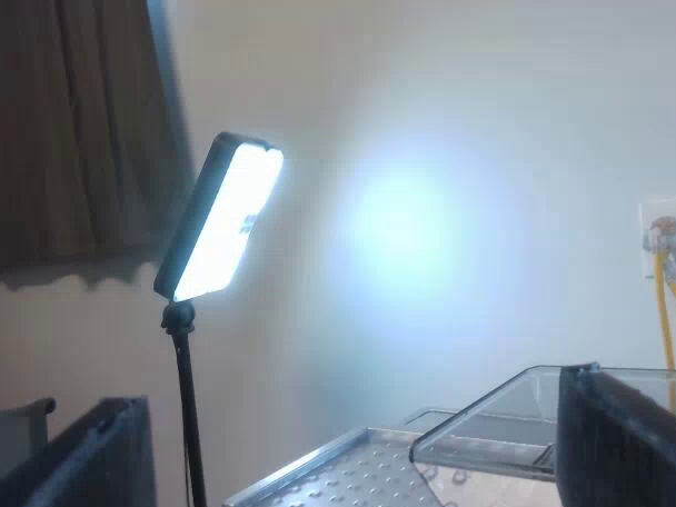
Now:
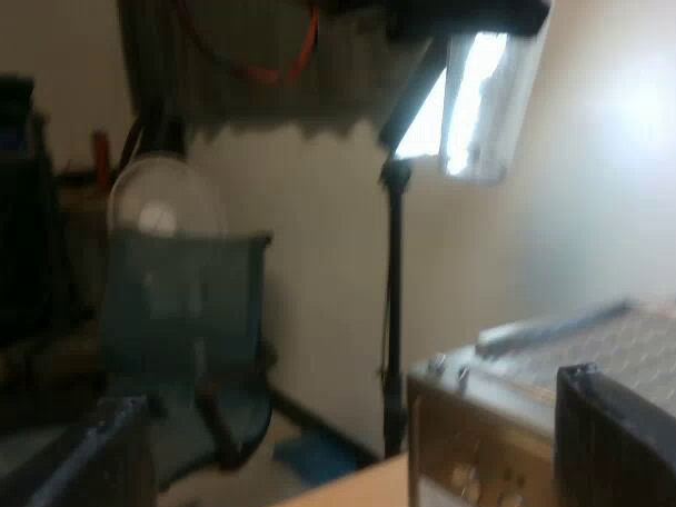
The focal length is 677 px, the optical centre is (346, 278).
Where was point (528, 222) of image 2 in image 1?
[315, 344]
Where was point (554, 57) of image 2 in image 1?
[312, 194]
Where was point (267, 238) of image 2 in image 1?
[49, 404]
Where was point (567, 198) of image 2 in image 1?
[345, 318]
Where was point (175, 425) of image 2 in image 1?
out of view
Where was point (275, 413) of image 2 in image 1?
out of view
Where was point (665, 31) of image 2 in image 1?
[398, 168]
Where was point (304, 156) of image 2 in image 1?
[88, 303]
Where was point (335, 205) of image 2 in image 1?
[127, 349]
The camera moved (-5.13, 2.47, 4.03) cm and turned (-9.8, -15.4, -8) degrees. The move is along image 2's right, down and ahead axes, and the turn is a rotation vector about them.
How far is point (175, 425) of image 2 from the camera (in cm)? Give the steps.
Same point in image 1: out of view, so can't triangulate
Estimated depth: about 165.4 cm
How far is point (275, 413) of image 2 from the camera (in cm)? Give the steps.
Same point in image 1: out of view, so can't triangulate
Estimated depth: about 266.5 cm
